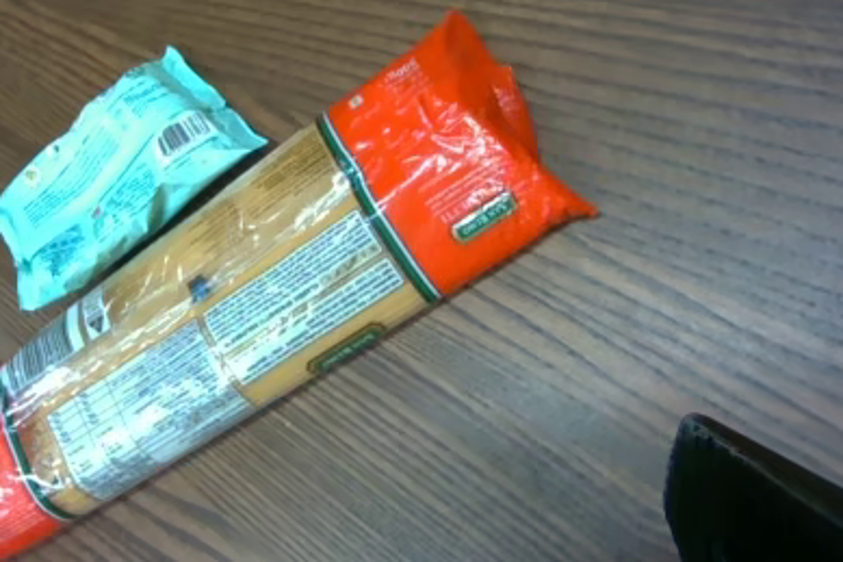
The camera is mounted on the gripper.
left shift needed to align gripper with the teal pouch seen at column 159, row 135?
Answer:
Yes
How far to go forward till I'm level with the teal pouch seen at column 159, row 135 in centimetres? Just the number.
Answer:
22.5
